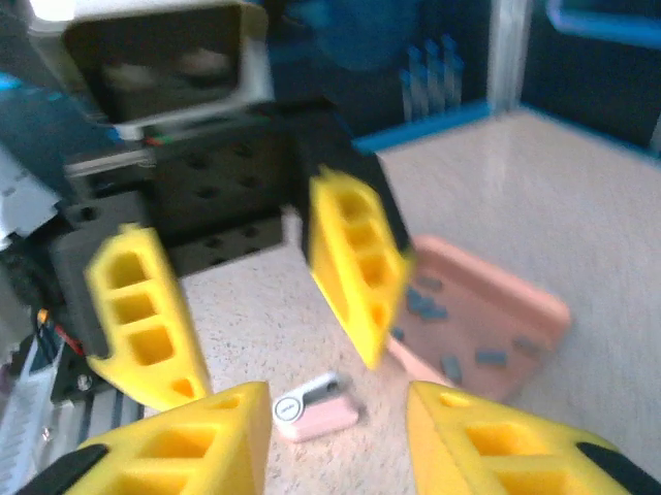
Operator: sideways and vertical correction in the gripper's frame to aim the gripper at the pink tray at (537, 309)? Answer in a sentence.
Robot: Aligning the claw with the pink tray at (537, 309) in the tool frame takes 18.3 centimetres to the right and 13.5 centimetres down.
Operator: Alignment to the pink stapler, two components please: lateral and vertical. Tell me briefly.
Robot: Roughly 1.5 centimetres to the left and 18.4 centimetres down.
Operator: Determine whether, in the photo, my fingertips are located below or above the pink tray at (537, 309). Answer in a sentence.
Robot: The fingertips appear below the pink tray at (537, 309) in the photo.
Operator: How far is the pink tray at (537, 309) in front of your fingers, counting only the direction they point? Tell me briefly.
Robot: Still 23.5 centimetres.
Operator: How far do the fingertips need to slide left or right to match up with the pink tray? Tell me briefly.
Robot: Best guess: 18.3 centimetres to the right.
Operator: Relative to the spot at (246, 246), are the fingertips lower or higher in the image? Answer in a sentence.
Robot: In the image, the fingertips appear lower than the spot at (246, 246).
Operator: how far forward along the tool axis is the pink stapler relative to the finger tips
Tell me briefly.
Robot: Around 17.0 centimetres to go.
